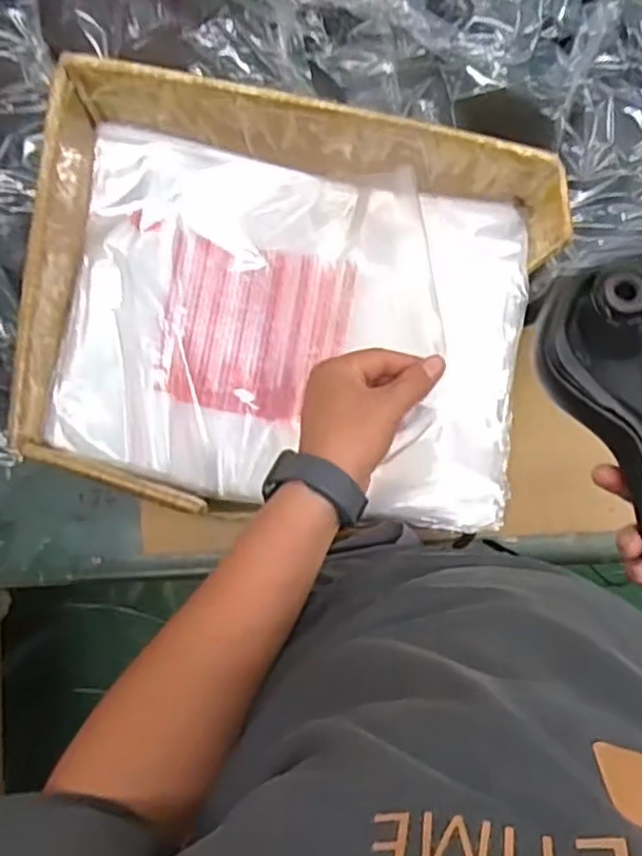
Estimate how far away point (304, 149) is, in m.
0.54
